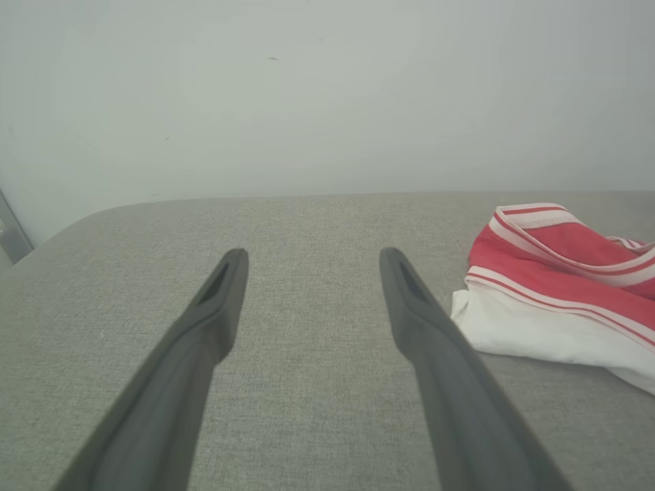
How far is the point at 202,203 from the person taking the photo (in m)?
0.447

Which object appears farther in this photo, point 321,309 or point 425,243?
point 425,243

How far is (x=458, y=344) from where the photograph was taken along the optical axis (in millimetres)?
71

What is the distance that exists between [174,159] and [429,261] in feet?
1.692

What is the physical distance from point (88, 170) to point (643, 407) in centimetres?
82.1

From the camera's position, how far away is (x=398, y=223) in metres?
0.363

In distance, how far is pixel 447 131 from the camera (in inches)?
21.84

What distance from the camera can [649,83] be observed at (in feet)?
1.632

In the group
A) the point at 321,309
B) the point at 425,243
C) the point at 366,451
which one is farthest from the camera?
the point at 425,243

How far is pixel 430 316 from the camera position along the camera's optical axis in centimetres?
7.7

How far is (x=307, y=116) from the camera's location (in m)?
0.553

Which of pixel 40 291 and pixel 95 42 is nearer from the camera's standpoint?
pixel 40 291

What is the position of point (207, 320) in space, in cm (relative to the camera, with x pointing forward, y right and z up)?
(7.7, -2.8, -1.7)

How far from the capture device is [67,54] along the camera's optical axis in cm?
51.4

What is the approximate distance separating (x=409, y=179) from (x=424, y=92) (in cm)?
14.9

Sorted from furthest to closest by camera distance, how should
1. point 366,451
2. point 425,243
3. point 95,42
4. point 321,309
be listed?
point 95,42 → point 425,243 → point 321,309 → point 366,451

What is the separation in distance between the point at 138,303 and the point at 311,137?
0.400m

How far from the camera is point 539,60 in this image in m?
0.490

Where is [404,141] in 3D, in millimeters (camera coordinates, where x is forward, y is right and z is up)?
(568, 131, 179)

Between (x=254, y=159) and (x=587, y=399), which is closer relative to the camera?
(x=587, y=399)

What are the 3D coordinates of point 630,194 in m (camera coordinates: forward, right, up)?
(0.413, 0.388, 0.065)

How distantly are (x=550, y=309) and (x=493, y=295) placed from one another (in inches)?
1.45

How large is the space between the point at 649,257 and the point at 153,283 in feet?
1.269
